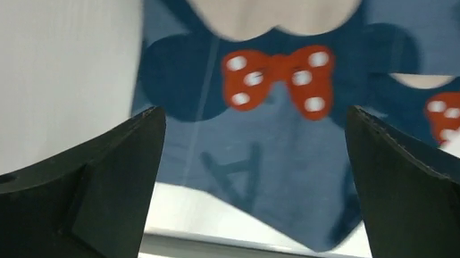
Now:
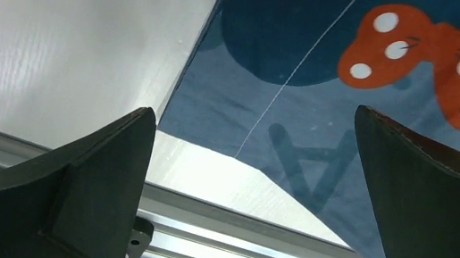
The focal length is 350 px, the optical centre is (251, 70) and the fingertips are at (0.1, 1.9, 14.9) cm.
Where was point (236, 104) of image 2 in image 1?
[171, 143]
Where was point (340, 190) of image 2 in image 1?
[260, 189]
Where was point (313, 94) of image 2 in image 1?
[219, 123]
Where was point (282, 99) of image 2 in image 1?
[201, 132]
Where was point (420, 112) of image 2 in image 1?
[289, 115]
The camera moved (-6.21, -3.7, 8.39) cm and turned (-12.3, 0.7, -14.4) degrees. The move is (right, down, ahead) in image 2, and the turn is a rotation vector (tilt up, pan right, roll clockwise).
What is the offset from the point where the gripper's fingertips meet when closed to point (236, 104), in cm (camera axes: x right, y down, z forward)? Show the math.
Match in image 1: (171, 143)
Lens distortion: small
With the camera's turn undone = (171, 143) rotated by (12.3, -0.7, 14.4) degrees = (162, 45)
Disparity in x = 162 - 236 = -74 px
Pixels from centre = 162 - 251 = -89 px
Depth = (focal length · move right - pixels from centre · move ahead) / disparity = (350 · (-6.21) - (-89) · 8.39) / (-74) = (-2173.5 - (-746.71)) / (-74) = -1426.79 / (-74) = 19.3 cm
Right of the camera = (x - centre x) · depth / focal length = (236 - 251) · 19.3 / 350 = -0.8 cm
Down from the camera = (y - centre y) · depth / focal length = (104 - 70) · 19.3 / 350 = 1.9 cm
Offset = (right, down, depth) - fingertips = (-0.8, 1.9, 19.3) - (0.1, 1.9, 14.9) = (-0.9, 0.0, 4.4) cm
If I closed now, would that point be between the fingertips? no
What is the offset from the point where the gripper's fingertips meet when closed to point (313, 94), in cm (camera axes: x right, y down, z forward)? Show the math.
Match in image 1: (219, 123)
Lens distortion: small
With the camera's turn undone = (219, 123) rotated by (12.3, -0.7, 14.4) degrees = (212, 38)
Disparity in x = 212 - 313 = -101 px
Pixels from centre = 212 - 251 = -39 px
Depth = (focal length · move right - pixels from centre · move ahead) / disparity = (350 · (-6.21) - (-39) · 8.39) / (-101) = (-2173.5 - (-327.21)) / (-101) = -1846.29 / (-101) = 18.3 cm
Right of the camera = (x - centre x) · depth / focal length = (313 - 251) · 18.3 / 350 = 3.2 cm
Down from the camera = (y - centre y) · depth / focal length = (94 - 70) · 18.3 / 350 = 1.3 cm
Offset = (right, down, depth) - fingertips = (3.2, 1.3, 18.3) - (0.1, 1.9, 14.9) = (3.1, -0.6, 3.4) cm
If I closed now, would that point be between the fingertips? no
